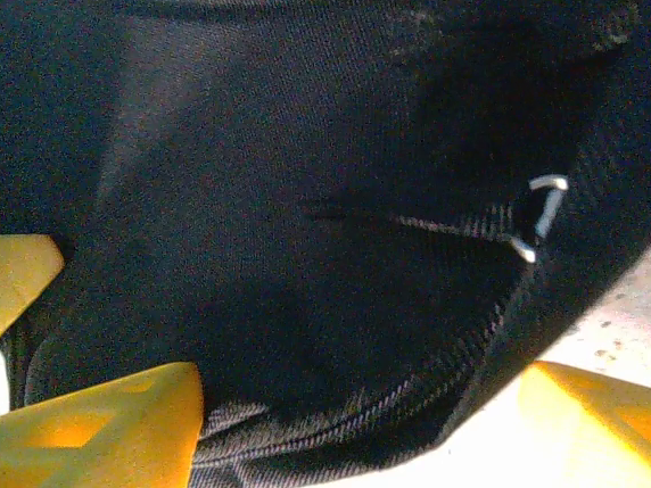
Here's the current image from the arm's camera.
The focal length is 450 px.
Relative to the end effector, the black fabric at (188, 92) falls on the left.
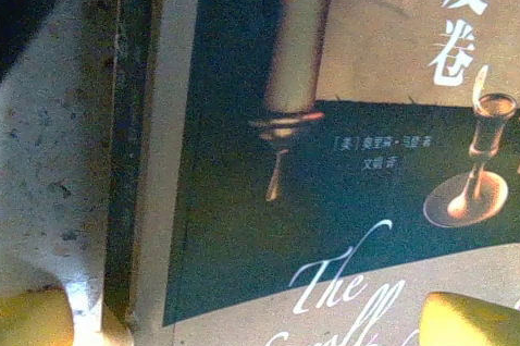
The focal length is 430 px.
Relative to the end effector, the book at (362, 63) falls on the right.
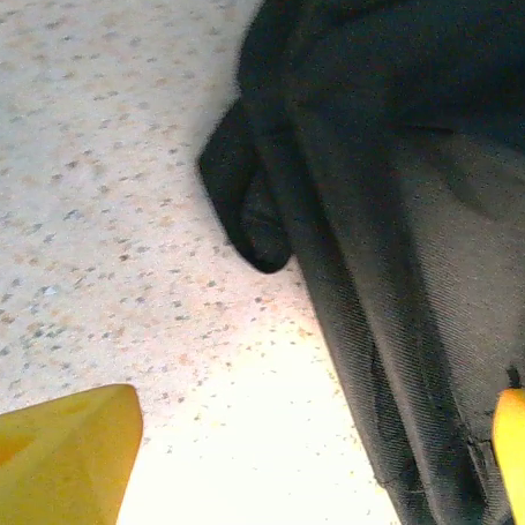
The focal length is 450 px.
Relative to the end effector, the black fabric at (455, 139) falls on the right.
